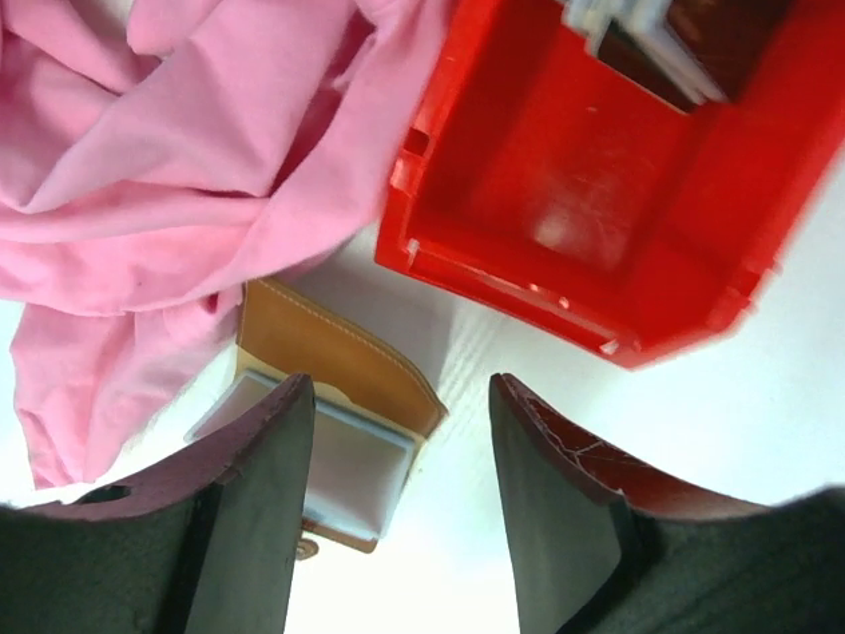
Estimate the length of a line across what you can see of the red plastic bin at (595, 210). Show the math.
True span: about 11.5 cm
Edges: (448, 40), (811, 192)
Apparent span = sqrt((811 - 448)^2 + (192 - 40)^2) = 394 px
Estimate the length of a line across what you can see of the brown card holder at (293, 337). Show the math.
True span: about 10.1 cm
Edges: (240, 319), (444, 407)
Apparent span = sqrt((444 - 240)^2 + (407 - 319)^2) = 222 px
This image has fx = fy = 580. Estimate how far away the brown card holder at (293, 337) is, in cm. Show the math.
Depth = focal length * true span / apparent span = 580 * 10.1 / 222 = 26.4 cm
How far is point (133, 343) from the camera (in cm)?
27.6
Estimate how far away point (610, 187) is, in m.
0.247
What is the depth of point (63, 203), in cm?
23.1
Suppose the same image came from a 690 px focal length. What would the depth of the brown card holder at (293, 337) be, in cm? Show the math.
Depth = focal length * true span / apparent span = 690 * 10.1 / 222 = 31.4 cm
